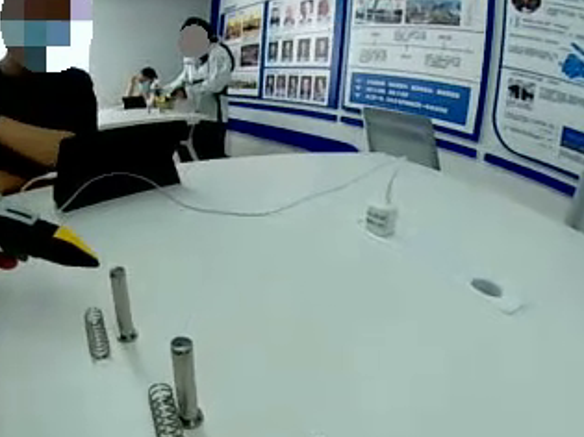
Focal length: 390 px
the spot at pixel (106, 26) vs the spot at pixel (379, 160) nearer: The spot at pixel (379, 160)
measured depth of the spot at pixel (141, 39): 13.0 ft
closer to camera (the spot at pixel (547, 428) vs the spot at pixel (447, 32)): The spot at pixel (547, 428)
